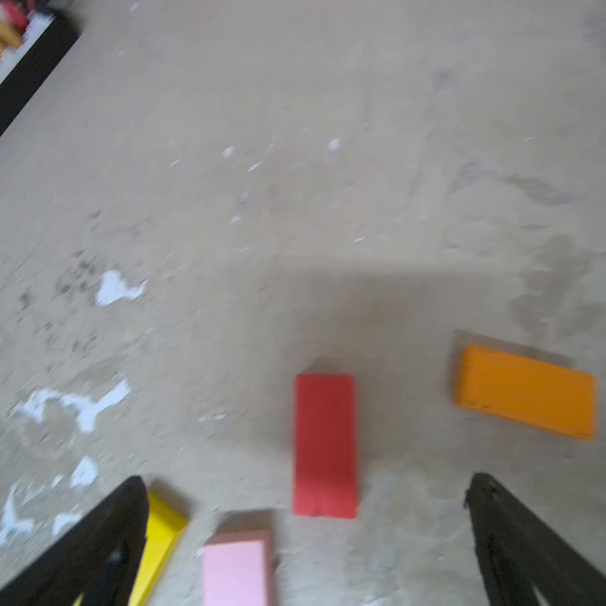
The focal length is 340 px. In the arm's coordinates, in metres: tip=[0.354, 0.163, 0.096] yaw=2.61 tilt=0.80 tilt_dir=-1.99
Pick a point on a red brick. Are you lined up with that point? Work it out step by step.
Red brick: pixel (326, 421)
Where the gripper would land if lowered straight down: (319, 467)
Error right in the picture ≈ 0.004 m
Error up in the picture ≈ 0.020 m
Picture right, in the arm's axes = (cos(yaw), sin(yaw)) = (cos(2.61), sin(2.61)) = (-0.862, 0.507)
Picture up, in the arm's axes = (-sin(yaw), cos(yaw)) = (-0.507, -0.862)
Move = error right × picture right + error up × picture up = 0.004 × (-0.862, 0.507) + 0.020 × (-0.507, -0.862) = (-0.014, -0.015) m
New position = tip + move = (0.354, 0.163) + (-0.014, -0.015) = (0.340, 0.148) m
Distance to move = √((-0.014)² + (-0.015)²) = 0.021 m
Lined up (within 0.02 m)? 0.021 ≥ 0.02, so no
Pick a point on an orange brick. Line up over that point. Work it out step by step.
Orange brick: pixel (528, 390)
Where the gripper would land if lowered straight down: (319, 467)
Error right in the picture ≈ 0.099 m
Error up in the picture ≈ 0.031 m
Picture right, in the arm's axes = (cos(yaw), sin(yaw)) = (cos(2.61), sin(2.61)) = (-0.862, 0.507)
Picture up, in the arm's axes = (-sin(yaw), cos(yaw)) = (-0.507, -0.862)
Move = error right × picture right + error up × picture up = 0.099 × (-0.862, 0.507) + 0.031 × (-0.507, -0.862) = (-0.101, 0.023) m
New position = tip + move = (0.354, 0.163) + (-0.101, 0.023) = (0.253, 0.186) m
Distance to move = √((-0.101)² + 0.023²) = 0.104 m
Lined up before the move (within 0.02 m)? 0.104 ≥ 0.02, so no
